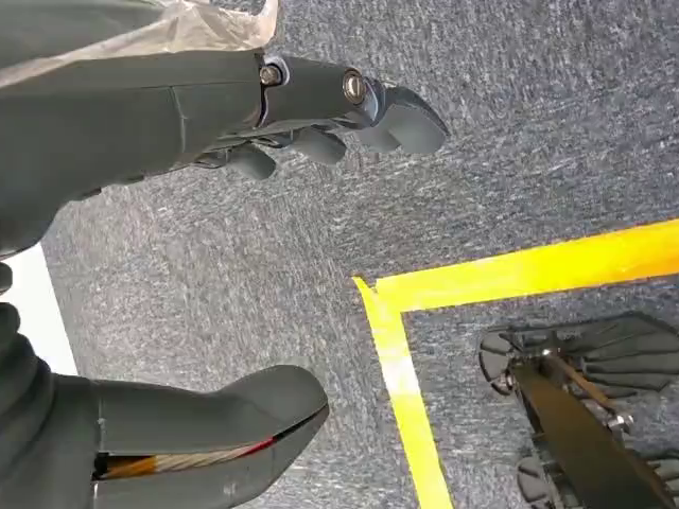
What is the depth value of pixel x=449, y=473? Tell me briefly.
Pixel x=449, y=473 sits about 770mm away.
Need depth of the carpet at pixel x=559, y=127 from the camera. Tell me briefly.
The depth is 574mm.
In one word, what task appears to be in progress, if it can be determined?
Unclear
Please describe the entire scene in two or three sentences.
A dark grey robotic hand extends from the left side of the view, with its fingers above and its thumb below, over a grey speckled carpet. Strips of yellow tape form a corner on the carpet, and dark, ribbed objects joined to a dark bar are visible at the lower right. Part of a white surface is visible at the left edge.
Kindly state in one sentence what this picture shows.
The picture shows a dark grey robotic hand held open above a speckled grey carpet marked with yellow tape.
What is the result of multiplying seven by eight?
Seven multiplied by eight equals fifty-six.
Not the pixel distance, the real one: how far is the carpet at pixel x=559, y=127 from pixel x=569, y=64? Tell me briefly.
74mm or so.
